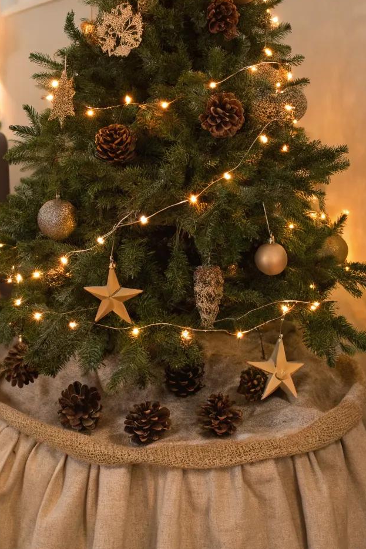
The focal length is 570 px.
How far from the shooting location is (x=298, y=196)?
3.91ft

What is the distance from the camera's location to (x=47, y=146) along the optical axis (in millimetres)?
1225

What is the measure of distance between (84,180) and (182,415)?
528 millimetres

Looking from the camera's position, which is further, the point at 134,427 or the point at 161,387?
the point at 161,387

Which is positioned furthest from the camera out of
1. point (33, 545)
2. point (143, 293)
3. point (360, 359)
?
point (360, 359)

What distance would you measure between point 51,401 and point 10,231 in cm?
40

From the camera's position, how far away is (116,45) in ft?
3.71

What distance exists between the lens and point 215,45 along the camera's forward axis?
1.17 metres

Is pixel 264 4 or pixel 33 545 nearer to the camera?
pixel 33 545

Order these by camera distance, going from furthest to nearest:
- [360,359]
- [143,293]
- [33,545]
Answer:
[360,359] > [143,293] > [33,545]

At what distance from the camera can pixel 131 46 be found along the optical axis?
112cm

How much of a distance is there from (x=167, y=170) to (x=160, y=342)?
1.13 ft

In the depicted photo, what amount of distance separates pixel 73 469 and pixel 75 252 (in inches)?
16.1

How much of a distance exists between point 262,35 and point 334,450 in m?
0.87

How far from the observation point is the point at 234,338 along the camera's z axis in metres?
1.52

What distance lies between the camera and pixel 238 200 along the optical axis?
1.10 meters

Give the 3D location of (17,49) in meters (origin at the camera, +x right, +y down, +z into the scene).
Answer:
(-0.81, -1.10, 2.71)

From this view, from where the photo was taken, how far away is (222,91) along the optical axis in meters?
1.11

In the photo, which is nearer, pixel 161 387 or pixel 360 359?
pixel 161 387

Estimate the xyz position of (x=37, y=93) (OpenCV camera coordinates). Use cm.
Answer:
(-68, -85, 261)

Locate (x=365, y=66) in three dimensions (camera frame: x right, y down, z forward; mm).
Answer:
(481, -547, 1471)

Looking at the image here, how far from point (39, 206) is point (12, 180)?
150 centimetres

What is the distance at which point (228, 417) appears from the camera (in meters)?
1.11
